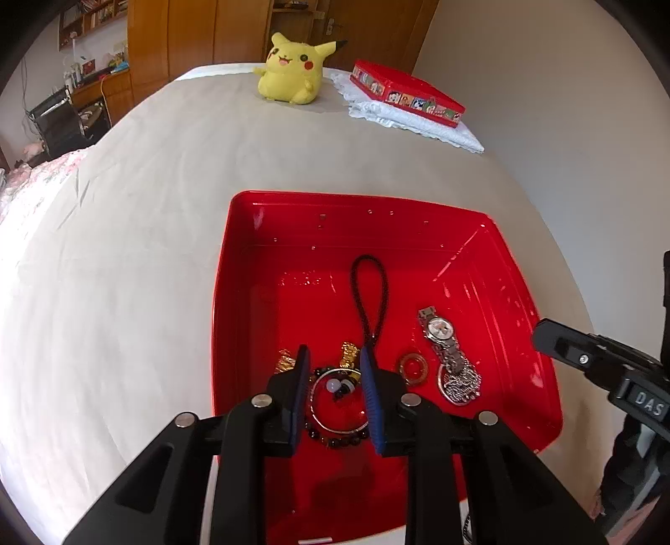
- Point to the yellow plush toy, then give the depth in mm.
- (291, 71), 345 mm
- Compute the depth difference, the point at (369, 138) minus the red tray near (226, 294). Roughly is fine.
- 241 mm.
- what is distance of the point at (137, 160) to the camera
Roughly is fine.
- 265 mm.
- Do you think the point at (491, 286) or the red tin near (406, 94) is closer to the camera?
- The point at (491, 286).
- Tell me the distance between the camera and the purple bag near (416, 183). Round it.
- Can't see any purple bag.
